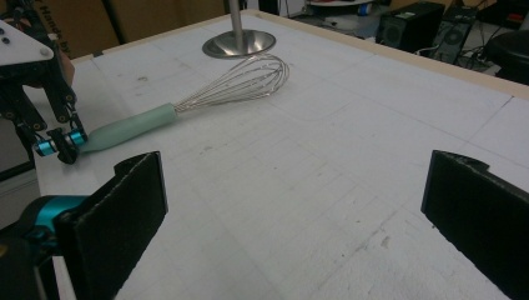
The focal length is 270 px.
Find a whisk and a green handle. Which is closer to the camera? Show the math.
Whisk: pixel (253, 79), depth ≈ 41.6 cm
Green handle: pixel (116, 133), depth ≈ 31.4 cm
Compare the depths: 31.4 < 41.6
Closer to the camera: green handle
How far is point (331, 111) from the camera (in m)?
0.343
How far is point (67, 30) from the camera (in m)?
1.381
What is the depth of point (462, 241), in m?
0.076
